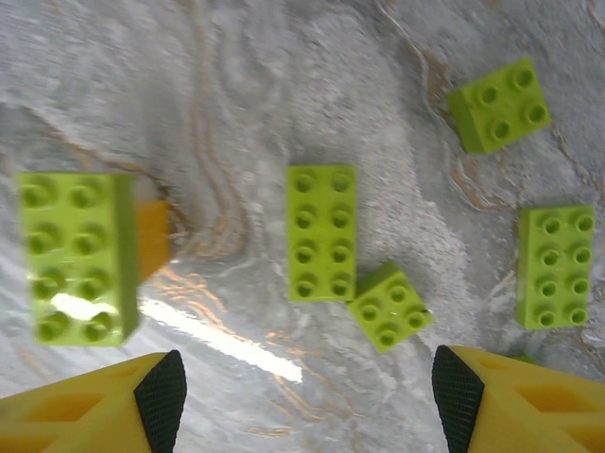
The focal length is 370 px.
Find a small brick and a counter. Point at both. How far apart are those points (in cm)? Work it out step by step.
Small brick: pixel (389, 308), depth: about 17.6 cm
Counter: pixel (236, 85), depth: about 17.3 cm
Gap across the image: about 12.8 cm
Depth gap = 17.6 - 17.3 = 0.3 cm
Straight-line distance = sqrt(gap across the image^2 + depth gap^2) = sqrt(12.8^2 + 0.3^2) = 12.8 cm
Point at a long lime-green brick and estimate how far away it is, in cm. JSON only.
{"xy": [321, 231], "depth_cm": 16.7}
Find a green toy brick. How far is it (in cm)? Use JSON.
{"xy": [80, 255], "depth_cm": 12.6}
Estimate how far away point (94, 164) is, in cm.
17.8
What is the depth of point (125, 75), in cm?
17.1
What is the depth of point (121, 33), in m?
0.17
